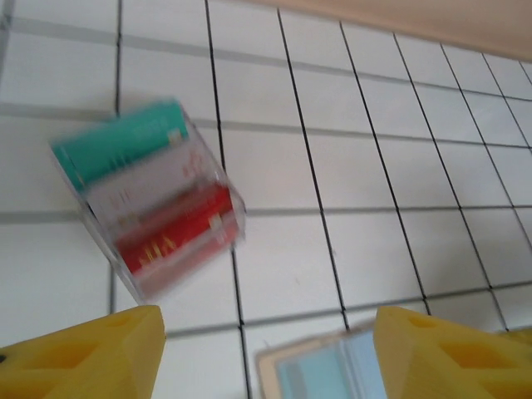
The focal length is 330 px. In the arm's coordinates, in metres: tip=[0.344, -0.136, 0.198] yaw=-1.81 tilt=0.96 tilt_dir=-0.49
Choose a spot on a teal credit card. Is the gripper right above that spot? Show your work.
Teal credit card: pixel (91, 154)
Where the gripper would land: (184, 346)
Gap right in the picture ≈ -0.084 m
Gap up in the picture ≈ 0.115 m
Picture right, in the arm's axes = (cos(yaw), sin(yaw)) = (cos(-1.81), sin(-1.81)) = (-0.237, -0.972)
Picture up, in the arm's axes = (-sin(yaw), cos(yaw)) = (0.972, -0.237)
Move = gap right * picture right + gap up * picture up = -0.084 * (-0.237, -0.972) + 0.115 * (0.972, -0.237) = (0.132, 0.054) m
Target = tip + move = (0.344, -0.136) + (0.132, 0.054) = (0.476, -0.082) m
Distance to move = sqrt(0.132^2 + 0.054^2) = 0.143 m
Lined up (within 0.02 m)? 0.143 >= 0.02, so no
